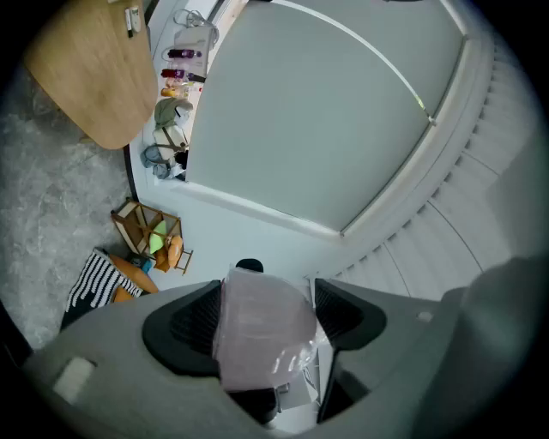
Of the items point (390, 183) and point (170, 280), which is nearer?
point (390, 183)

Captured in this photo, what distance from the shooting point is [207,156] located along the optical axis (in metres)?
1.026

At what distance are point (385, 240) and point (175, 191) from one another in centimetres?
262.8

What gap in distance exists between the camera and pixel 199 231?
54.43 inches

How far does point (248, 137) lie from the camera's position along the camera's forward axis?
0.956 m

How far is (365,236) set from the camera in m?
1.501

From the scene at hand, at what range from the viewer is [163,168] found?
88.6 centimetres

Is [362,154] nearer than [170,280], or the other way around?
[362,154]

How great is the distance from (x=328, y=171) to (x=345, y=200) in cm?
46.3

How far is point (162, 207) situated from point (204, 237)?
1.935ft

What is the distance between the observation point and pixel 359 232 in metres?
1.552

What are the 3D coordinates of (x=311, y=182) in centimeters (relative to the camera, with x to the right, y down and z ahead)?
(39.8, -37.0, 126.4)

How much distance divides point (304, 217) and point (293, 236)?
289 mm

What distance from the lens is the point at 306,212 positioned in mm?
1538

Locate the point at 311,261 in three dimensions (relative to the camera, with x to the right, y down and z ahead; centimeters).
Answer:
(60.9, 67.0, 192.2)

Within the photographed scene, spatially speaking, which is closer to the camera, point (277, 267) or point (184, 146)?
point (184, 146)

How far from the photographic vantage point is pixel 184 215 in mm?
1219
